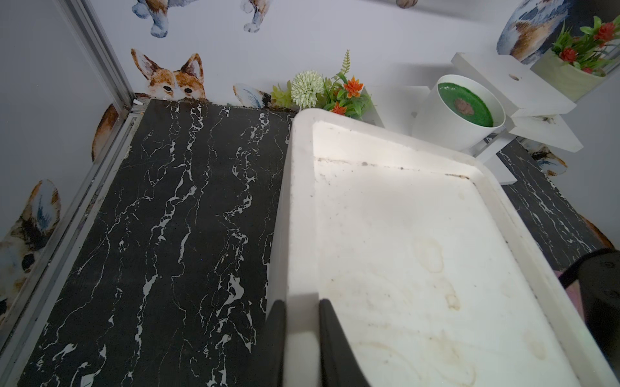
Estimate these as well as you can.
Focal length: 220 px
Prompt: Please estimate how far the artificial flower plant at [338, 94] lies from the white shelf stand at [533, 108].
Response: The segment joining the artificial flower plant at [338, 94] and the white shelf stand at [533, 108] has a length of 0.316 meters.

